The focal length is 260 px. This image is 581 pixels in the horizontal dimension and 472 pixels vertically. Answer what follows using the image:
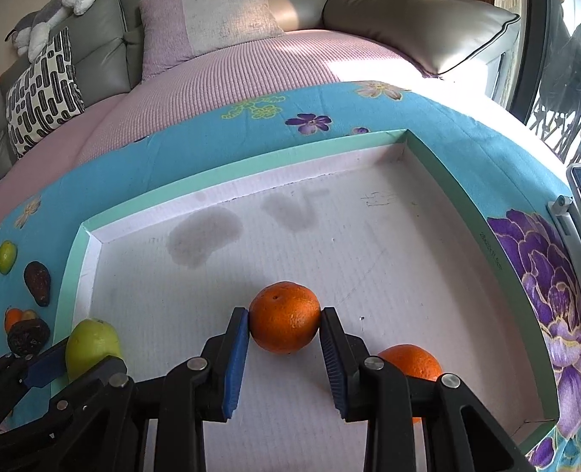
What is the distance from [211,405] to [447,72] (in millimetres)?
547

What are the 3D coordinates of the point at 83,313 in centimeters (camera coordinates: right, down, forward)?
(-16.4, 5.9, 15.1)

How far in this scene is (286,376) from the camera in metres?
0.122

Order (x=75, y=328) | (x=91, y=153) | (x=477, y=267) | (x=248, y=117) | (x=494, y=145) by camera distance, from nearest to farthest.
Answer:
(x=75, y=328) < (x=477, y=267) < (x=494, y=145) < (x=248, y=117) < (x=91, y=153)

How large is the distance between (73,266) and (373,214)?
0.236 meters

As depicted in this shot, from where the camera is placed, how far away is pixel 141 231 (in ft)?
0.640

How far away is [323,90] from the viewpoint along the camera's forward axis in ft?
0.997

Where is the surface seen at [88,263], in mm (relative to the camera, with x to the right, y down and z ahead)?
(-173, 22, 174)

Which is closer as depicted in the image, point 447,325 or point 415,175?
point 447,325

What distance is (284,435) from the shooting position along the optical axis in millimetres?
103

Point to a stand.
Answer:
(573, 248)

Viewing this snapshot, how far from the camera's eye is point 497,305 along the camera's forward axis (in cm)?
11.8

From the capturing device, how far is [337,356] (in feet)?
0.275

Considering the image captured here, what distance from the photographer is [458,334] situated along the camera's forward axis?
0.118 m

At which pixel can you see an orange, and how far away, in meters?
(285, 314), 0.110 meters

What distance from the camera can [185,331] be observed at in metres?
0.142

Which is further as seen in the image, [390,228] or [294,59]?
[294,59]

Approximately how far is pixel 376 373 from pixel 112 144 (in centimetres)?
48.1

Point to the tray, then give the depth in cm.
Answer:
(240,166), 18.2 cm

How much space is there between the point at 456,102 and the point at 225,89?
344mm
